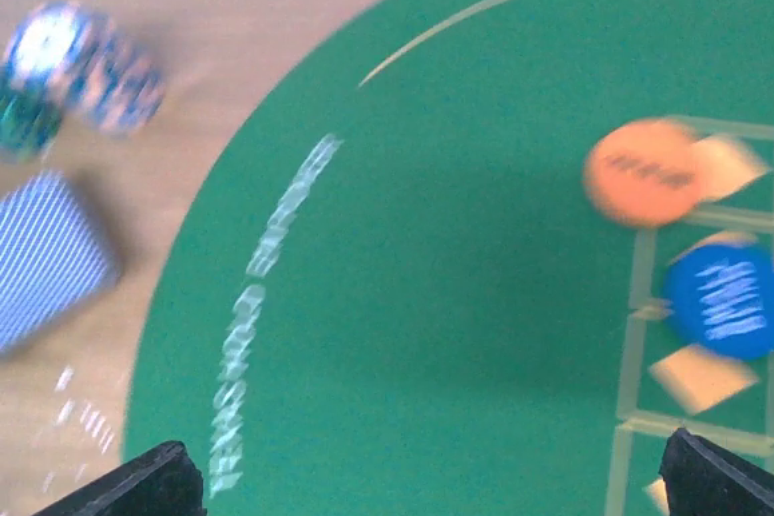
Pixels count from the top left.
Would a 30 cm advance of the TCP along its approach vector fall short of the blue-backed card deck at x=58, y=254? Nope.
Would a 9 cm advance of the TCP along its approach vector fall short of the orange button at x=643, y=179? Yep.
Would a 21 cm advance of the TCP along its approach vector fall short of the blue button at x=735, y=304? Nope.
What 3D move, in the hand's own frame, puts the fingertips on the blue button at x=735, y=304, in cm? Right 12.0 cm, down 2.3 cm, forward 10.9 cm.
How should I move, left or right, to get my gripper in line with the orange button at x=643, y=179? Right.
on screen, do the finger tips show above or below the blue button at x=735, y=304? Below.
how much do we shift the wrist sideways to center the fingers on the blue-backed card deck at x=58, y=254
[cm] Left 16.6 cm.
